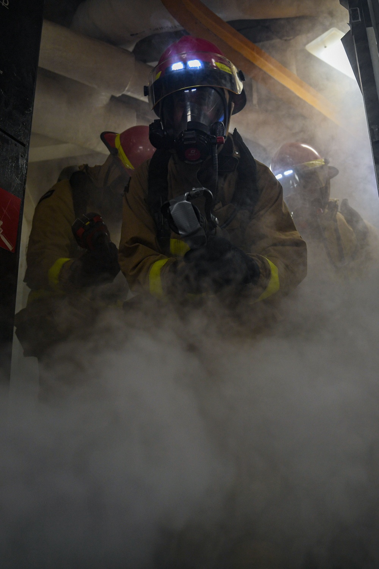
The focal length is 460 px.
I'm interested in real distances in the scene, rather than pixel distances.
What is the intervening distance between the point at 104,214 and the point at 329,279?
129cm

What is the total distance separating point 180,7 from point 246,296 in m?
2.07

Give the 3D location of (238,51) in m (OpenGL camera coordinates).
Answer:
(0.32, 1.50, -2.95)

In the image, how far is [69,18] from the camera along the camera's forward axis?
3352 millimetres

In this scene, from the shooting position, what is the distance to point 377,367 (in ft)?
5.59

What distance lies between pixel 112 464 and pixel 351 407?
0.80 metres

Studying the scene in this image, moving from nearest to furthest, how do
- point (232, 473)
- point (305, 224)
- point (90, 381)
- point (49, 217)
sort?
1. point (232, 473)
2. point (90, 381)
3. point (49, 217)
4. point (305, 224)

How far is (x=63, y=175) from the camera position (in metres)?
2.57

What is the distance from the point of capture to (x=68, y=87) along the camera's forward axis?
11.0ft

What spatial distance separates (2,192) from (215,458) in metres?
1.12

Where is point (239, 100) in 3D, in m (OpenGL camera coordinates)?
(0.24, 0.89, -2.21)

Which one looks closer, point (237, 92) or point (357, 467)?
point (357, 467)

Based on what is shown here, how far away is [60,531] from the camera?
1.13m

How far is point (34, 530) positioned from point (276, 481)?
2.24ft

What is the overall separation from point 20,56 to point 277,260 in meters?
1.22

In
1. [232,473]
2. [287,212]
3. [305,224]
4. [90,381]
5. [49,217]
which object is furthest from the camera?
[305,224]

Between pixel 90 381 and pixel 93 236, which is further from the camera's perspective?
pixel 93 236

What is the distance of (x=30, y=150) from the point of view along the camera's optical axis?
389cm

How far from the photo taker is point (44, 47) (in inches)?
113

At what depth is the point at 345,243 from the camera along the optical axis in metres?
2.78

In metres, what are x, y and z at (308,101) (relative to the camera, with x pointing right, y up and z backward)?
(0.85, 1.30, -3.25)

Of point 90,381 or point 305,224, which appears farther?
point 305,224

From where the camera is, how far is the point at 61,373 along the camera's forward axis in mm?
1770
